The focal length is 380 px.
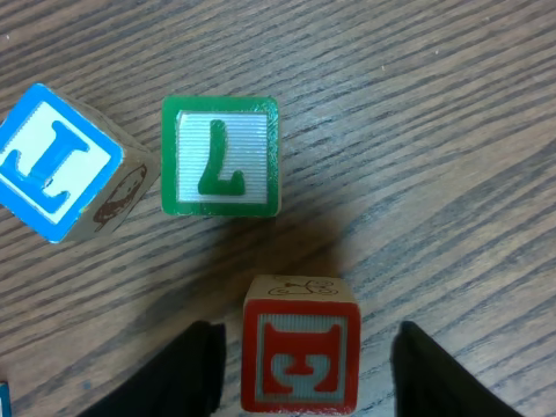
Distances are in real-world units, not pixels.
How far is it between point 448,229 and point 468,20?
7.0 centimetres

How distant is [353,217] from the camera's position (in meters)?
0.124

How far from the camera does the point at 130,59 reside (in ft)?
0.411

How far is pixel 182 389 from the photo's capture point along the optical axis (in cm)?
7.2

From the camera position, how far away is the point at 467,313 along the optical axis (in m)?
0.123

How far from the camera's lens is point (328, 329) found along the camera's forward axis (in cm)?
9.3

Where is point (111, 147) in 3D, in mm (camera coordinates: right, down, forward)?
(-41, -15, 96)

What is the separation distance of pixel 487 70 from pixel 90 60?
0.131m

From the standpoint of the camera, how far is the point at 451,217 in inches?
4.83

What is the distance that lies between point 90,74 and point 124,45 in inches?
0.57

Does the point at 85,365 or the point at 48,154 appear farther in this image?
the point at 85,365

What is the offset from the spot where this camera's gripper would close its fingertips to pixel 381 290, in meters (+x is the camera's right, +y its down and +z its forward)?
(0.031, -0.007, 0.029)

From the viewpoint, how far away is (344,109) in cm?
12.3

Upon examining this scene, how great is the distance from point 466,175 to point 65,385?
15.1 cm

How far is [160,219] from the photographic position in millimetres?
126

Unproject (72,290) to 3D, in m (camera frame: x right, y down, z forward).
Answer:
(-0.068, 0.027, 0.127)

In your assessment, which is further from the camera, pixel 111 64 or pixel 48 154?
pixel 111 64

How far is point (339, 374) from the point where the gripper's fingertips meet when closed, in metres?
0.014

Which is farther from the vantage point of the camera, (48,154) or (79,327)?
(79,327)

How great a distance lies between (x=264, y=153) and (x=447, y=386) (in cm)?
6.3

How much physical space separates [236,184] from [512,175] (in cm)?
9.3

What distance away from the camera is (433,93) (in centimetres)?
12.2

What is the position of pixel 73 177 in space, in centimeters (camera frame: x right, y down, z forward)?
(-5.1, -0.8, 9.6)

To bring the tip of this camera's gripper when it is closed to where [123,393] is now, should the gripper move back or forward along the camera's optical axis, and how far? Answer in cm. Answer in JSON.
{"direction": "back", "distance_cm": 3.4}

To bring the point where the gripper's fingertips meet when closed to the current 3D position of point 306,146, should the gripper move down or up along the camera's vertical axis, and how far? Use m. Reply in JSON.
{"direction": "up", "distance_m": 0.054}
